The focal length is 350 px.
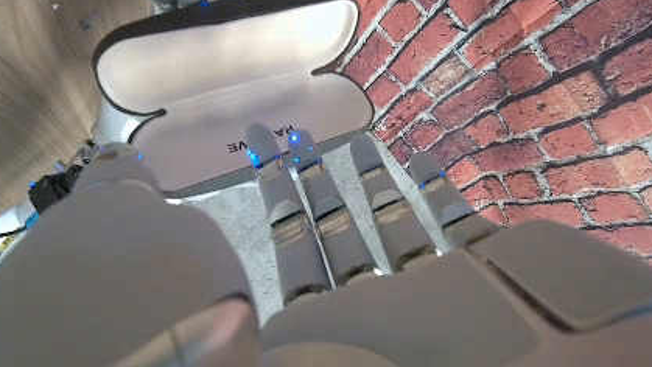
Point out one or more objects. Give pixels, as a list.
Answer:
- case (218, 80)

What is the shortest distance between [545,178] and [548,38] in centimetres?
25.9

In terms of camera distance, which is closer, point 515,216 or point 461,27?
point 461,27

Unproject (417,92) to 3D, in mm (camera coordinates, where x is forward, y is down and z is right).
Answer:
(780, -184, 203)

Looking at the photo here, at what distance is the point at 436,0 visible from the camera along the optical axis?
628mm

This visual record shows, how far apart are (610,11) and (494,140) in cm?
29.9

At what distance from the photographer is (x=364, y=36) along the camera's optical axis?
2.480 ft

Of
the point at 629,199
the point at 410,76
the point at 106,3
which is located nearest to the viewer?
the point at 106,3

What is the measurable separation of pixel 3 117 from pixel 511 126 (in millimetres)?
764

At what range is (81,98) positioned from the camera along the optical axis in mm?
423

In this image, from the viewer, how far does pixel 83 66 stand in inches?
15.16

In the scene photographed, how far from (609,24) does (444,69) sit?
272 mm

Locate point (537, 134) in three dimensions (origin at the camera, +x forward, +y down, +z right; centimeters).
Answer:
(63.8, -8.0, 38.1)

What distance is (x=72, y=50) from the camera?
35.6 centimetres

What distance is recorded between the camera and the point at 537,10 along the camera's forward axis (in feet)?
1.712

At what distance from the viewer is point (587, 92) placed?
533 mm

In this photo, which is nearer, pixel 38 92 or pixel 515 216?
pixel 38 92

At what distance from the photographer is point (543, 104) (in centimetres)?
59.4
